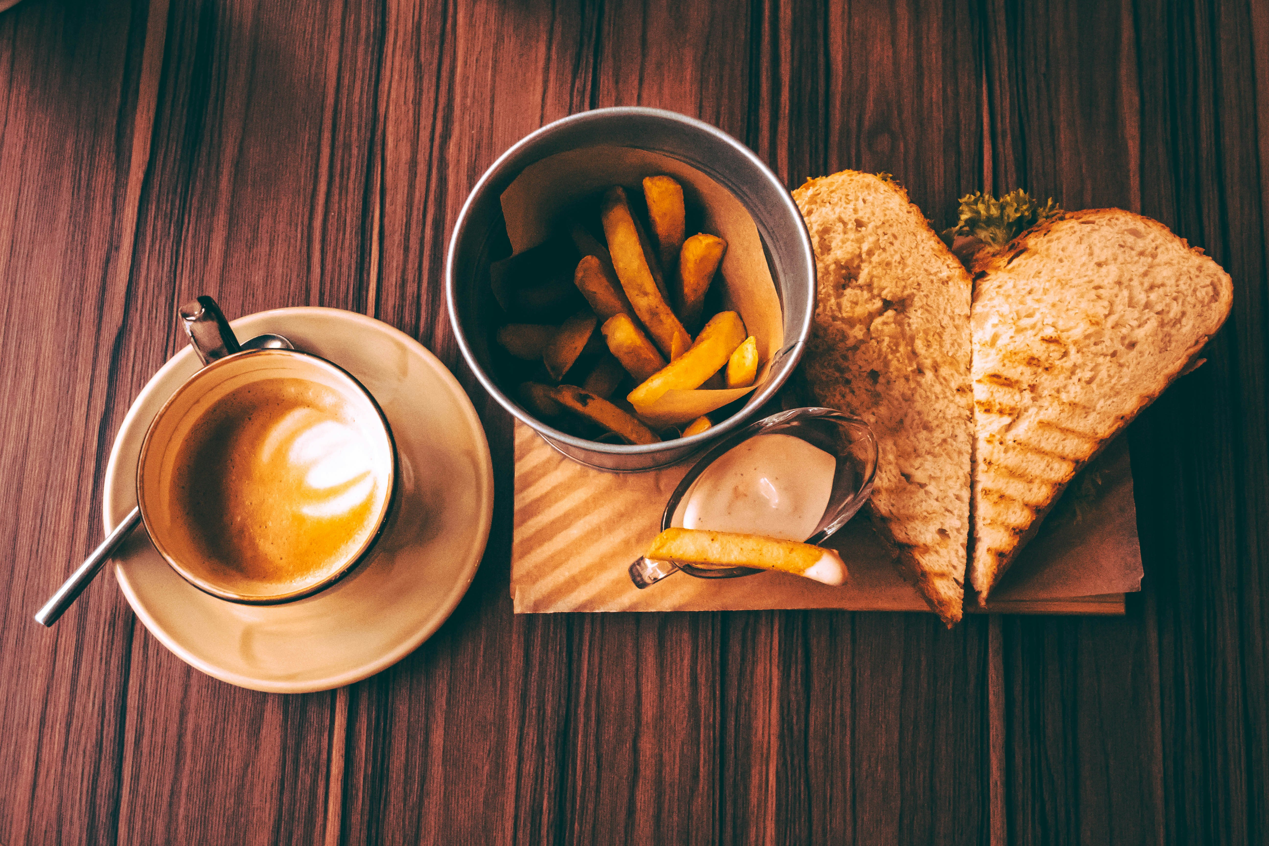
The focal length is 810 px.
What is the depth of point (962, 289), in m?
0.343
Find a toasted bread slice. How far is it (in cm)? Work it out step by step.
Location: (896, 368)
Endpoints: (850, 170), (949, 623)
Size in pixels = sqrt((949 - 850)**2 + (623 - 170)**2) = 464 px
Real size ~ 19.0 cm
Distance from the camera = focal length * real size / size in pixels = 810 * 19.0 / 464 = 33.2 cm
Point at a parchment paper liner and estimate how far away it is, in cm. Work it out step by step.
Location: (628, 513)
Endpoints: (517, 543), (1136, 553)
Size in pixels = sqrt((1136 - 517)**2 + (553 - 543)**2) = 619 px
Real size ~ 25.0 cm
Distance from the camera = focal length * real size / size in pixels = 810 * 25.0 / 619 = 32.7 cm
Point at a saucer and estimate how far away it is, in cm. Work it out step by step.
Location: (392, 567)
Endpoints: (194, 666), (457, 381)
Size in pixels = sqrt((457 - 194)**2 + (666 - 381)**2) = 388 px
Real size ~ 14.7 cm
Distance from the camera = focal length * real size / size in pixels = 810 * 14.7 / 388 = 30.7 cm
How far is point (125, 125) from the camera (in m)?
0.369
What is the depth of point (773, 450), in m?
0.316
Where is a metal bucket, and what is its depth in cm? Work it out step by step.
Location: (689, 152)
Endpoints: (445, 282), (806, 236)
Size in pixels = sqrt((806 - 445)**2 + (282 - 236)**2) = 364 px
Real size ~ 11.3 cm
Distance from the camera = focal length * real size / size in pixels = 810 * 11.3 / 364 = 25.1 cm
